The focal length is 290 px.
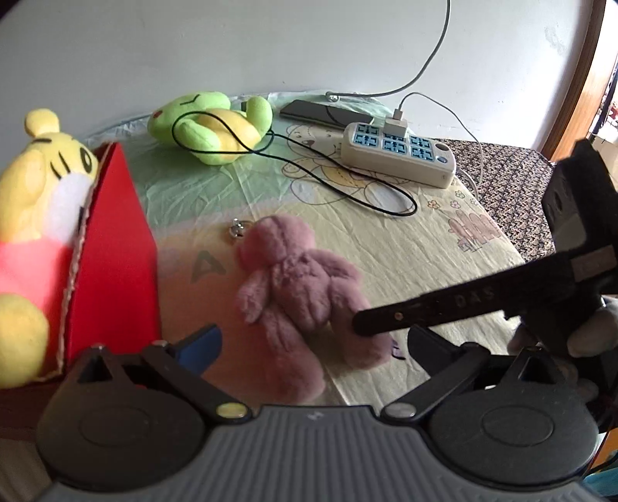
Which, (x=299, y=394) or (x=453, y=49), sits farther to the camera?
(x=453, y=49)

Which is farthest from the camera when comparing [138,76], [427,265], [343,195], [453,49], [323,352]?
[453,49]

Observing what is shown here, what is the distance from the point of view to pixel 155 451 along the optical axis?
4.1cm

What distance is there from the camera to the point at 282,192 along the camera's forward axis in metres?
0.333

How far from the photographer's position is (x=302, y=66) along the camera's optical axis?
0.511 metres

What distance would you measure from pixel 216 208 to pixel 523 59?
0.991 m

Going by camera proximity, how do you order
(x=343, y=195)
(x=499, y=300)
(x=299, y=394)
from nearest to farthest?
(x=499, y=300)
(x=299, y=394)
(x=343, y=195)

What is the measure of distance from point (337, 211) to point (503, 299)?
23.1cm

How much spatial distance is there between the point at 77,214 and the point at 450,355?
18.8 centimetres

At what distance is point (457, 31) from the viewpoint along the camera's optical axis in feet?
1.620

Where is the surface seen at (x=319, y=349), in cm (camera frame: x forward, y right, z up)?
(21.5, 0.1, -7.2)

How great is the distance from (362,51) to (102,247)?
24.85 inches

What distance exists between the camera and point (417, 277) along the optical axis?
26.8 cm

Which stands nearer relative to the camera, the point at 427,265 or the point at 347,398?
the point at 347,398

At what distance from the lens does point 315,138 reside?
0.428 metres

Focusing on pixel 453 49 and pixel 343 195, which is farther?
pixel 453 49

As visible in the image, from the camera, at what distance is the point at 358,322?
17.1 centimetres

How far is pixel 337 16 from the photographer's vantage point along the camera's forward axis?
0.435m

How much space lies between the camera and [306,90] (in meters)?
0.543

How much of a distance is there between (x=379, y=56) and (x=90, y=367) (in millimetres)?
712

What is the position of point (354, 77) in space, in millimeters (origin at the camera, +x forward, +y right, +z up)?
(559, 83, 410)

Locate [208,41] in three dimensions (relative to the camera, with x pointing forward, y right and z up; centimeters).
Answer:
(40.7, -21.1, 41.5)

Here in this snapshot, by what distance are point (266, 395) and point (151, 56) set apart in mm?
599
